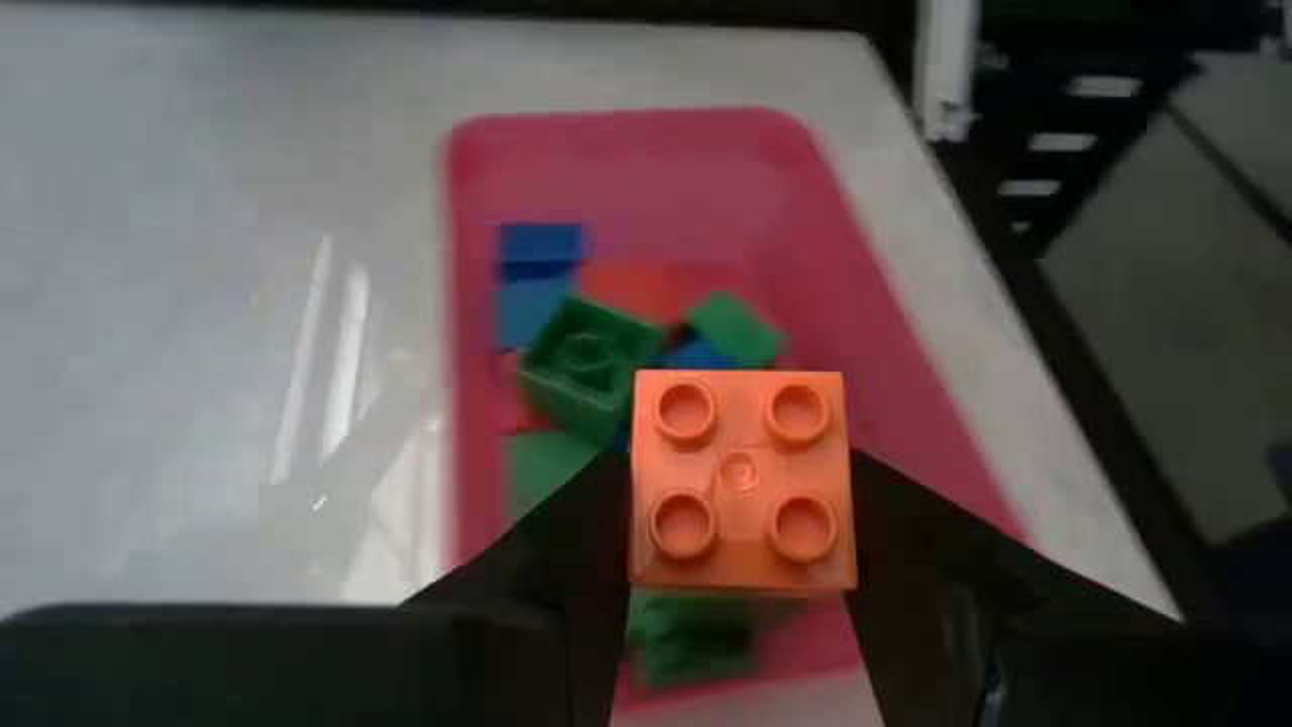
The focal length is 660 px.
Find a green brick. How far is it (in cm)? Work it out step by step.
Position in the image: (586, 356)
Opposite edges: (555, 420), (615, 310)
Apparent size = √((615 - 555)² + (420 - 310)²) = 125 px
Physical size ≈ 3.8 cm
Depth = focal length × physical size / apparent size = 660 × 3.8 / 125 = 20.1 cm
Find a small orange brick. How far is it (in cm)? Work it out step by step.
Position in the image: (741, 485)
Opposite edges: (633, 480), (849, 483)
Apparent size = √((849 - 633)² + (483 - 480)²) = 216 px
Physical size ≈ 3.0 cm
Depth = focal length × physical size / apparent size = 660 × 3.0 / 216 = 9.2 cm
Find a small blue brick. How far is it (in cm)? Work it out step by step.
Position in the image: (540, 249)
Opposite edges: (499, 251), (584, 251)
Apparent size = 584 - 499 = 85 px
Physical size ≈ 3.0 cm
Depth = focal length × physical size / apparent size = 660 × 3.0 / 85 = 23.3 cm
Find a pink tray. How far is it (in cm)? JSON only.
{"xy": [701, 194], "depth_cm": 26.4}
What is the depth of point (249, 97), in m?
0.317
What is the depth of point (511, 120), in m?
0.221
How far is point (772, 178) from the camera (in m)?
0.258
